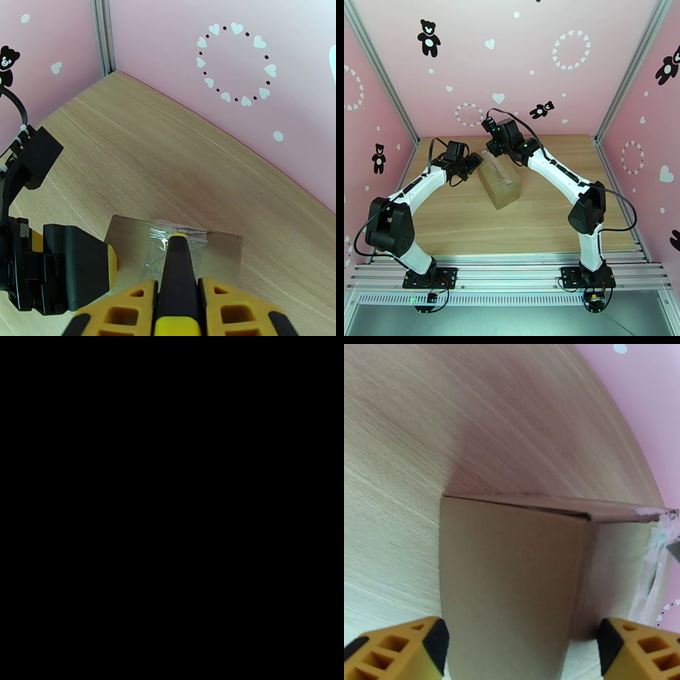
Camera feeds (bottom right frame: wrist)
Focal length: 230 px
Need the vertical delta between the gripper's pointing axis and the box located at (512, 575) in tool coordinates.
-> 0.9 cm up
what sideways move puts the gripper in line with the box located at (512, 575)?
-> 0.6 cm to the left
